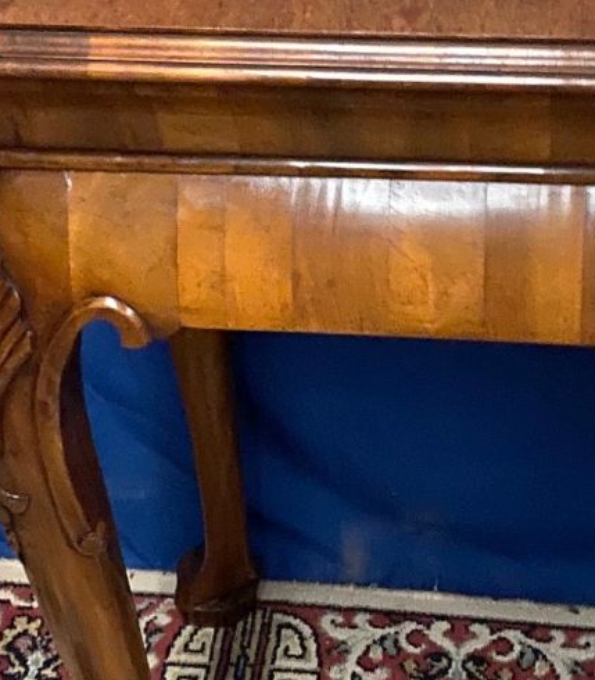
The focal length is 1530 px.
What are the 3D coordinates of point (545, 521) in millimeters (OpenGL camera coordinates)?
(219, -160, -1340)

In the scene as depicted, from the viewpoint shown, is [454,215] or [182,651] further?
[182,651]

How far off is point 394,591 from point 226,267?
693mm

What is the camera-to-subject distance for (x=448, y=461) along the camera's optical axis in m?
1.33

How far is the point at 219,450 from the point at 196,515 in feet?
0.53

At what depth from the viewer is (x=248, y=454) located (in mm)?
1362

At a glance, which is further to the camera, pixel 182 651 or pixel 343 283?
pixel 182 651

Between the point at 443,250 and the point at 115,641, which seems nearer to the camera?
the point at 443,250

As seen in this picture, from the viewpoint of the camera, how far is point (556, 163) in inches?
26.7

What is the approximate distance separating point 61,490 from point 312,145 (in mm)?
262

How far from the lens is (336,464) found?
4.42 feet

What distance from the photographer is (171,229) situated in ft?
2.40

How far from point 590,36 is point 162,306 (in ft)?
0.81

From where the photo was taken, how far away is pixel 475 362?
50.5 inches

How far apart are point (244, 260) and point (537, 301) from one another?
14cm

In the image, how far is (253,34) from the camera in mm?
654

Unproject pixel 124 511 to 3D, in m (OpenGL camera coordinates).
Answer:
(-0.16, -0.16, -1.40)

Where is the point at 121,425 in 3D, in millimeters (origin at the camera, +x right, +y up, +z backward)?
(-154, -75, -1361)

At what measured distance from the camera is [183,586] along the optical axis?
1344 millimetres

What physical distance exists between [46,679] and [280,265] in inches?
27.1

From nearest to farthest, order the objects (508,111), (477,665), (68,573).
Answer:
(508,111)
(68,573)
(477,665)

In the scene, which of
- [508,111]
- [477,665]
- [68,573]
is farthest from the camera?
[477,665]

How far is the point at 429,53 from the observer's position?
639 mm
